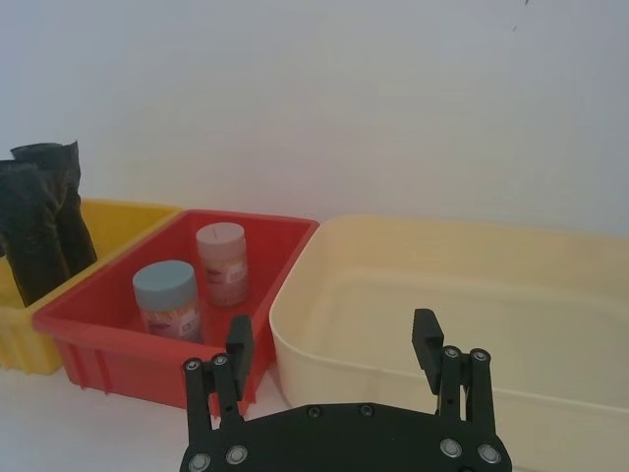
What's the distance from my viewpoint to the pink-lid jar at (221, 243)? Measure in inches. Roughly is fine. ~15 inches
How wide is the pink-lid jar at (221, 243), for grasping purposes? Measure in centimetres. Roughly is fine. ~4 centimetres
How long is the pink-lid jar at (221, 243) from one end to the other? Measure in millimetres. ~88 millimetres
